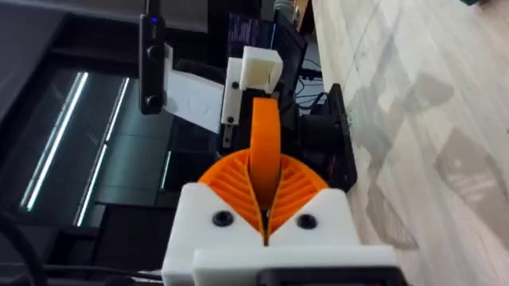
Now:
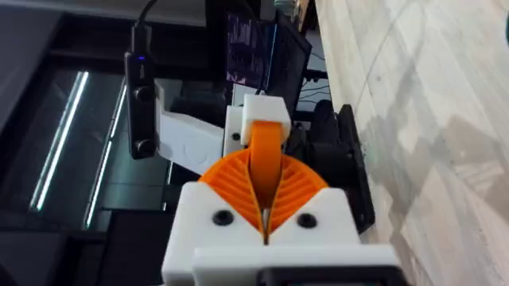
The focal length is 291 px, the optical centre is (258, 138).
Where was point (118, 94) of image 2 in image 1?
[116, 98]
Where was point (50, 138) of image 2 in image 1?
[45, 138]
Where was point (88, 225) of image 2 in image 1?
[80, 224]
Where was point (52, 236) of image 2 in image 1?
[44, 231]
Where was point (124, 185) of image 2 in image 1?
[118, 186]
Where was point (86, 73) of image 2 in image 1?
[86, 73]
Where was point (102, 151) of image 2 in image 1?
[96, 154]
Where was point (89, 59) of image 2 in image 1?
[90, 59]
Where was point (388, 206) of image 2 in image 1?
[367, 165]
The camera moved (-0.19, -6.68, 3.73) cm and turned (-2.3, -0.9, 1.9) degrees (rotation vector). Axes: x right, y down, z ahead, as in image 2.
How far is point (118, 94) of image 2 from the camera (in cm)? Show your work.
Same point in image 1: (116, 98)
Lens distortion: small
Corrected for the turn = (116, 98) rotated by (2.3, 0.9, -1.9) degrees = (119, 91)
Parallax in y = 91 - 94 = -3 px, too small to triangulate
Depth by eye ≈ 328.8 cm
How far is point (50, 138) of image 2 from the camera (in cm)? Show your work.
Same point in image 1: (45, 138)
Lens distortion: small
Corrected for the turn = (45, 138) rotated by (2.3, 0.9, -1.9) degrees = (52, 133)
Parallax in y = 133 - 138 = -5 px, too small to triangulate
Depth by eye ≈ 283.5 cm
